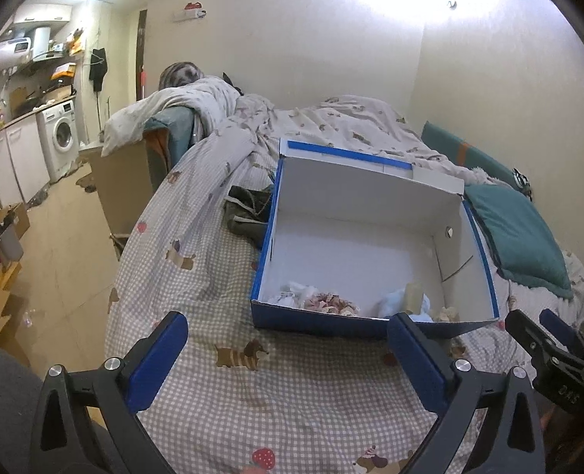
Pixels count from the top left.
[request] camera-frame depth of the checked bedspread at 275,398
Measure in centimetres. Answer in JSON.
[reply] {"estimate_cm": 21.9}
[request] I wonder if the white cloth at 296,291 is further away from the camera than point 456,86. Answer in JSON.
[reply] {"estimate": false}
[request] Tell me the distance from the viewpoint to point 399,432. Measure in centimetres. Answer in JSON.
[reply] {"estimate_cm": 18.3}
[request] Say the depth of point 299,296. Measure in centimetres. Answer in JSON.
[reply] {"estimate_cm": 32.5}
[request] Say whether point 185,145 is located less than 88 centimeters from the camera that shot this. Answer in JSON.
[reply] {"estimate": true}
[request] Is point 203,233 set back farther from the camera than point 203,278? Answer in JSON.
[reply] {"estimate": true}
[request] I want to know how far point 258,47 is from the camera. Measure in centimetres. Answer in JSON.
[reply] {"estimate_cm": 124.1}
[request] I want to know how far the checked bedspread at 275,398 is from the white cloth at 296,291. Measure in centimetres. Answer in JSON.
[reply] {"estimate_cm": 15.4}
